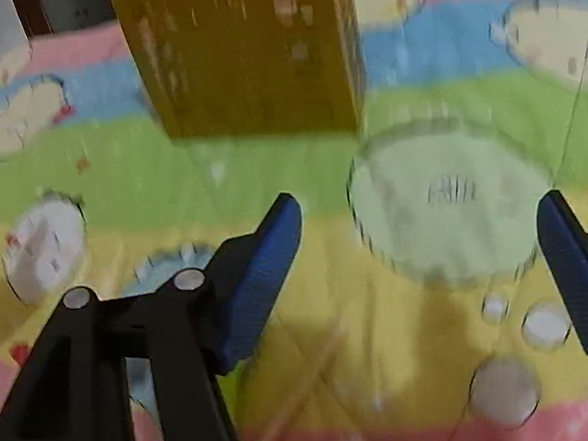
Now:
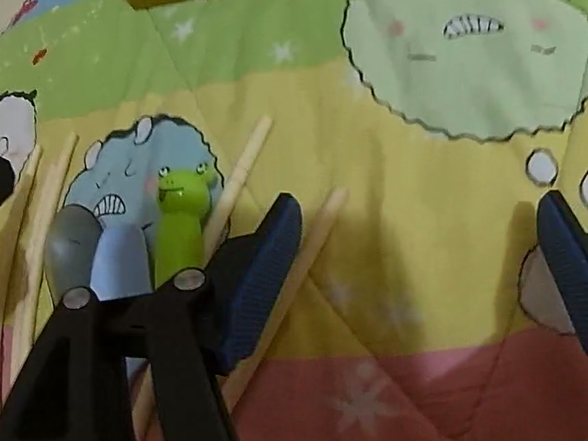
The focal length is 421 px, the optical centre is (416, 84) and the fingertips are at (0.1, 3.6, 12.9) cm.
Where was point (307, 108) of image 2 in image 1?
[320, 254]
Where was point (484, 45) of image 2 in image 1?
[459, 208]
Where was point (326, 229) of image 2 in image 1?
[334, 345]
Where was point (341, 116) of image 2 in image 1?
[346, 263]
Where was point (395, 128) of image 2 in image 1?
[386, 277]
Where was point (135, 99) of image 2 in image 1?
[178, 225]
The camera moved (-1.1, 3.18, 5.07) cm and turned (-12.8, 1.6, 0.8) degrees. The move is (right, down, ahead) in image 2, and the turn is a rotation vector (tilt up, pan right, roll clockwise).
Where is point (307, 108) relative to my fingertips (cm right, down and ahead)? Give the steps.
Match in image 1: (320, 254)
Lens distortion: too large to triangulate
Estimated depth ≈ 15.9 cm
Right of the camera = (x - centre x) * depth / focal length = (307 - 416) * 15.9 / 421 = -4.1 cm
Down from the camera = (y - centre y) * depth / focal length = (108 - 84) * 15.9 / 421 = 0.9 cm
From the fingertips = (right, down, depth) - fingertips = (-4.1, 0.9, 15.9) - (0.1, 3.6, 12.9) = (-4.2, -2.7, 3.0) cm
Would the fingertips close on that exact spot? no
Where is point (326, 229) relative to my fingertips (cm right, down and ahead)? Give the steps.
Match in image 1: (334, 345)
Lens distortion: too large to triangulate
Estimated depth ≈ 12.7 cm
Right of the camera ≈ -2.9 cm
Down from the camera ≈ 4.6 cm
From the fingertips = (right, down, depth) - fingertips = (-2.9, 4.6, 12.7) - (0.1, 3.6, 12.9) = (-3.0, 1.0, -0.2) cm
Would the fingertips close on that exact spot? maybe
